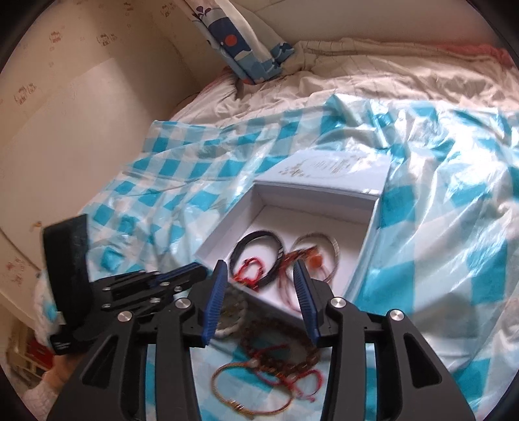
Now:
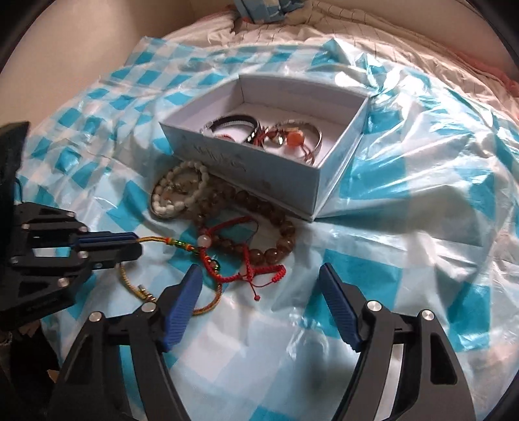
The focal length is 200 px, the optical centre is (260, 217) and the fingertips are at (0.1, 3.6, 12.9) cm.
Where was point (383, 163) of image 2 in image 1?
[395, 275]
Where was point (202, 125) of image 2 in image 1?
[231, 249]
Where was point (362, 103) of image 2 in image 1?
[374, 206]
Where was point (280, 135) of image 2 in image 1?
[301, 258]
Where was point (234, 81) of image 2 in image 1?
[250, 189]
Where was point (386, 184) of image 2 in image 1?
[395, 300]
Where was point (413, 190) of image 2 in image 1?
[419, 305]
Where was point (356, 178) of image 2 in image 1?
[369, 299]
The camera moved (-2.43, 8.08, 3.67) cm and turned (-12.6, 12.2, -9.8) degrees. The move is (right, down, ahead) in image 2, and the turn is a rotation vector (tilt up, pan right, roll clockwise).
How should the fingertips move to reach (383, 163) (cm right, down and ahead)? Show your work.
Match in image 1: (395, 275)
Lens distortion: too large to triangulate
Estimated depth ~ 14.7 cm
Right of the camera ~ 10.8 cm
Down from the camera ~ -4.8 cm
Offset = (right, down, depth) - fingertips = (10.8, -4.8, 14.7) - (0.1, 3.6, 12.9) = (10.7, -8.4, 1.8) cm
Between the fingers? no
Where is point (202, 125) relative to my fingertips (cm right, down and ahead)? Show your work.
Match in image 1: (231, 249)
Lens distortion: too large to triangulate
Estimated depth ~ 22.7 cm
Right of the camera ~ -7.3 cm
Down from the camera ~ -11.6 cm
Offset = (right, down, depth) - fingertips = (-7.3, -11.6, 22.7) - (0.1, 3.6, 12.9) = (-7.4, -15.2, 9.8) cm
Between the fingers? no
